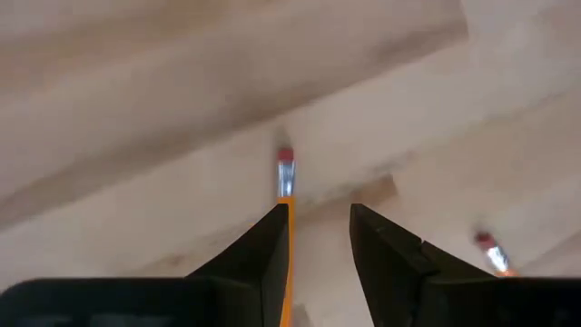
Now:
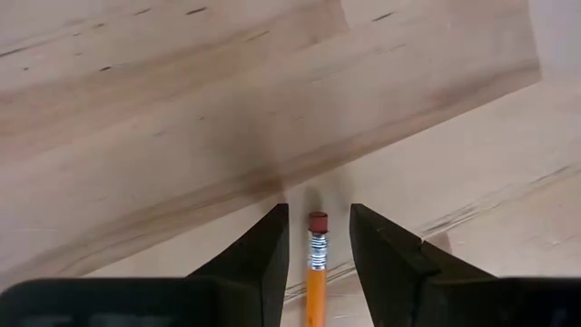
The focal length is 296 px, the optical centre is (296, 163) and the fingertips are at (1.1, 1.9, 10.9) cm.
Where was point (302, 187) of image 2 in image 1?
[271, 126]
